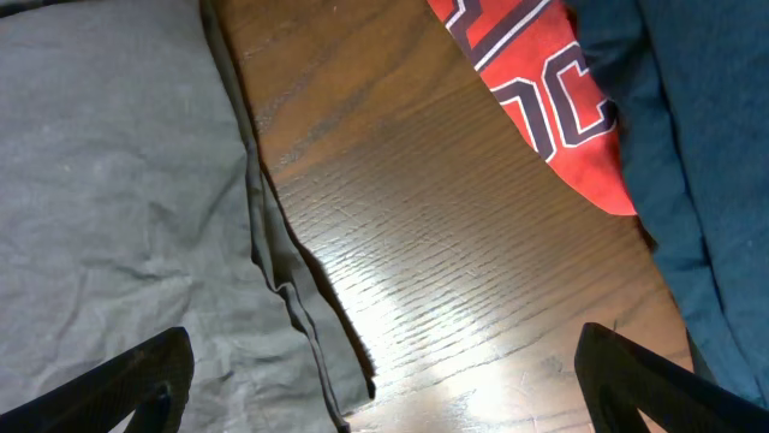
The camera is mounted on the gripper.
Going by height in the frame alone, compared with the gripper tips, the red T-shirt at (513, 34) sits higher.
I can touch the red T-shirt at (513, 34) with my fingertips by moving 6.0 cm right, 7.3 cm up and 12.5 cm forward.
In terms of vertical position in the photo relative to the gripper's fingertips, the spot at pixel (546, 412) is further down.
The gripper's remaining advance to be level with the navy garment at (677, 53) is 9.8 cm.
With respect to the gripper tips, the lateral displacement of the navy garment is 11.9 cm right.
